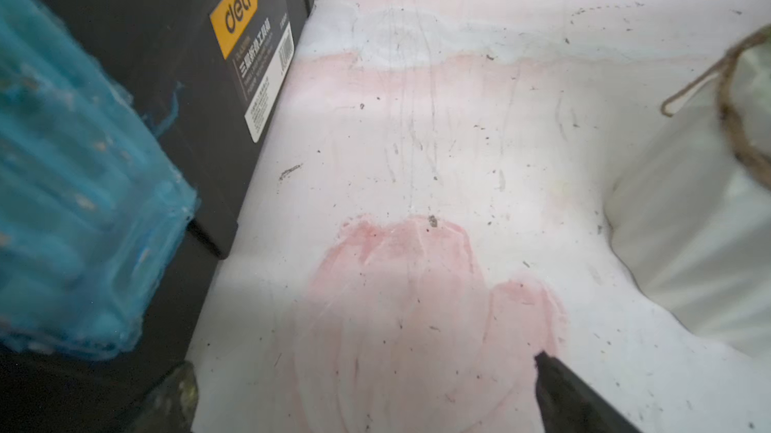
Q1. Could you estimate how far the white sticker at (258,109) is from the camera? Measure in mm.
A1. 183 mm.

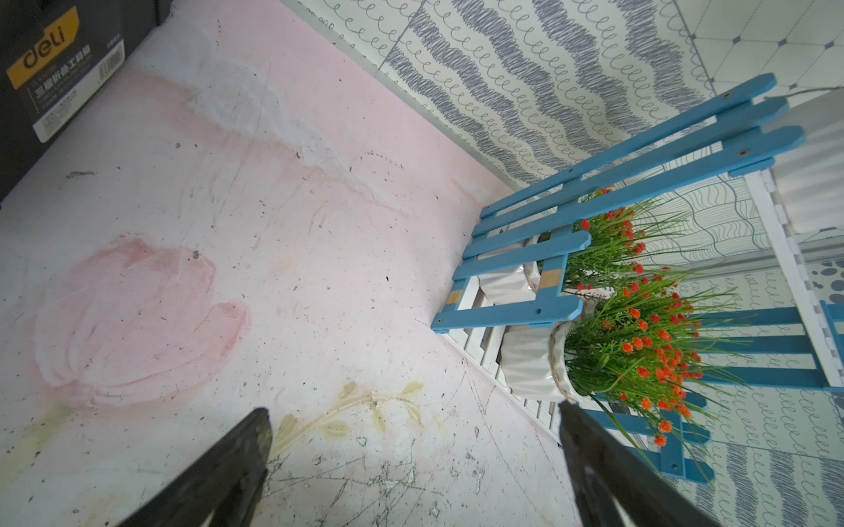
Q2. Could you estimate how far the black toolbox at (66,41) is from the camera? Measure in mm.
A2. 160 mm.

